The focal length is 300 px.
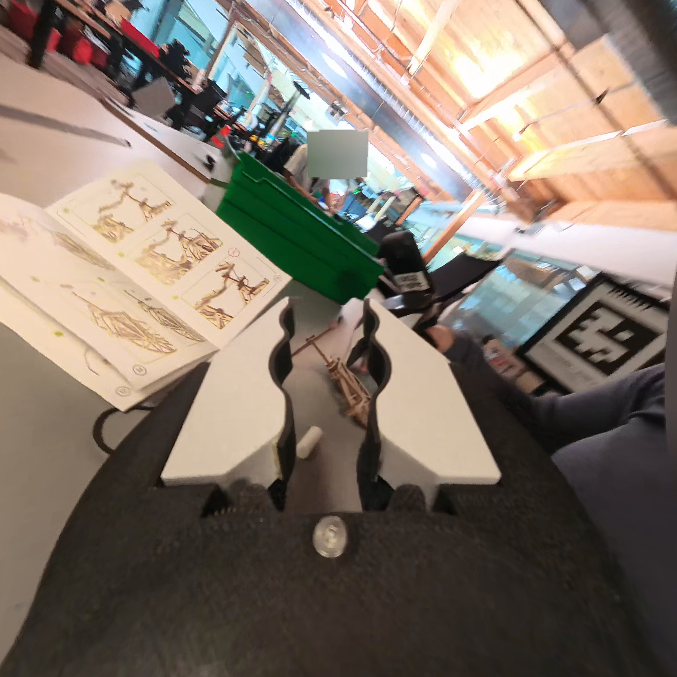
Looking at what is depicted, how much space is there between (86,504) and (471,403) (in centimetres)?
8.9

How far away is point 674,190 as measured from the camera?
350.9 centimetres

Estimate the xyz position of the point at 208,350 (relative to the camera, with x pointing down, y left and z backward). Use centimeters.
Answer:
(0.8, 9.1, -20.9)

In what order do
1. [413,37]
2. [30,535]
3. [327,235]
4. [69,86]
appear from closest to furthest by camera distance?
[30,535] → [327,235] → [69,86] → [413,37]

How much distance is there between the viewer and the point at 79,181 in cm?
28.1

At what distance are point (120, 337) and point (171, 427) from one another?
0.121 m

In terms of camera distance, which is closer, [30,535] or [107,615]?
[107,615]

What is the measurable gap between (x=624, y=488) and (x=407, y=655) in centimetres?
32.7

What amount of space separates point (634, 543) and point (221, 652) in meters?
0.318

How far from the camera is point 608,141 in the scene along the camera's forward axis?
3.577m

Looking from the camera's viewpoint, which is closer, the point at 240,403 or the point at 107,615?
the point at 107,615

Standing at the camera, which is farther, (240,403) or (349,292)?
(349,292)

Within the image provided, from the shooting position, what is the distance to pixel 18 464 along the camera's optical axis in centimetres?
10.6

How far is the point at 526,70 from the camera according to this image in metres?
3.654

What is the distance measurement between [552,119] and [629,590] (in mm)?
5599

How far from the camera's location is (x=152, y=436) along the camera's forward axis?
70 millimetres

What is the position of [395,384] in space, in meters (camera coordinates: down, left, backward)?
(0.013, -0.016, -0.087)

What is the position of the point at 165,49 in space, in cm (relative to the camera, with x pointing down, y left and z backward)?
(-322.6, 192.7, -323.4)

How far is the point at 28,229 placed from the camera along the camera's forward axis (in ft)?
0.572

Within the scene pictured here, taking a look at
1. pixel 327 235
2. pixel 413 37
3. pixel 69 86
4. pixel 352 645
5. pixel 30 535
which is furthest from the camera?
pixel 413 37

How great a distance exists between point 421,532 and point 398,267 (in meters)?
0.358

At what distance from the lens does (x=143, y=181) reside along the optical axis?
24.9 cm

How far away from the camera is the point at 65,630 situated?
44mm
